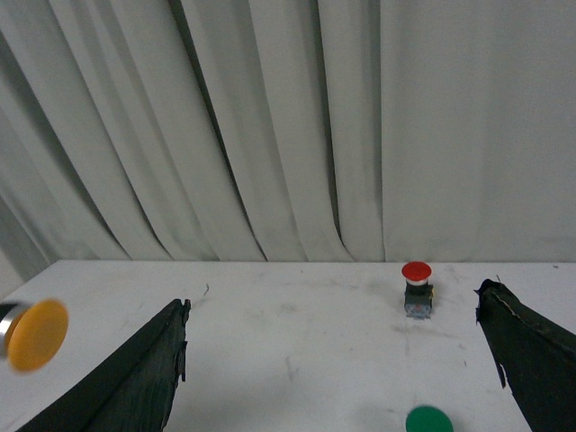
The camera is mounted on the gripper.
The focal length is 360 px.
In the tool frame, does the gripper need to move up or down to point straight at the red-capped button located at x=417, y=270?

Down

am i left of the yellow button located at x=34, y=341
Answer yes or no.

No

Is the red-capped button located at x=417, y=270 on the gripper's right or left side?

Right

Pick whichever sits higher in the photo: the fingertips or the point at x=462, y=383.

The fingertips

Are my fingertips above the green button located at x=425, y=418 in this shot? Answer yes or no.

Yes

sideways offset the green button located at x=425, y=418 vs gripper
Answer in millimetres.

Right: 108 mm

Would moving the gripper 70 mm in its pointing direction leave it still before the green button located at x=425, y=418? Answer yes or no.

Yes

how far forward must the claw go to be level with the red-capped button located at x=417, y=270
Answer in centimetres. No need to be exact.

30 cm

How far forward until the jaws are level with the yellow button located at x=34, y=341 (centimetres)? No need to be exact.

5 cm

